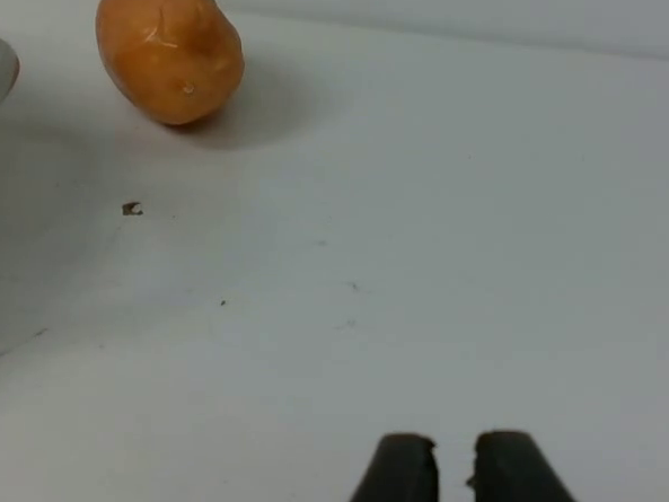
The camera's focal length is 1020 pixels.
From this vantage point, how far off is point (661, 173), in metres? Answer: Relative to the camera, point (661, 173) sits at a depth of 0.462 metres.
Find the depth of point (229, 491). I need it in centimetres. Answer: The camera sees point (229, 491) at a depth of 31.2 centimetres.
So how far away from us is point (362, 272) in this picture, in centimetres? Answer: Relative to the camera, point (362, 272) sits at a depth of 39.9 centimetres.
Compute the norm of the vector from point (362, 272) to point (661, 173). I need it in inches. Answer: Measured point to point, point (362, 272) and point (661, 173) are 6.3 inches apart.
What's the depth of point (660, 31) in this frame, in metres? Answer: Point (660, 31) sits 0.559 metres from the camera.
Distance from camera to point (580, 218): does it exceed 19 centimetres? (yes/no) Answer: Yes
